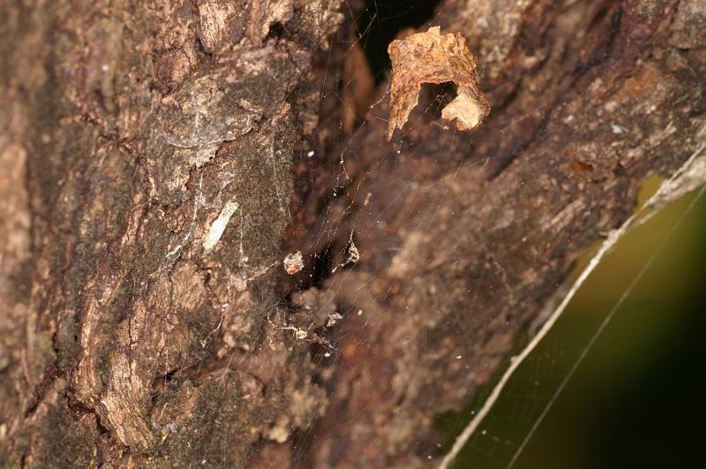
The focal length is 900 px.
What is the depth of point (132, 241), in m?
0.161
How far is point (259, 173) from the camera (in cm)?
16.9
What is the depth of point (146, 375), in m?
0.167
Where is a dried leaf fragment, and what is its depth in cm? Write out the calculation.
Location: (435, 70)
Endpoints: (387, 47), (489, 112)
Apparent span = √((489 − 387)² + (112 − 47)²) = 121 px
True span ≈ 2.4 cm
Depth = focal length × true span ÷ apparent span = 900 × 2.4 ÷ 121 = 17.9 cm
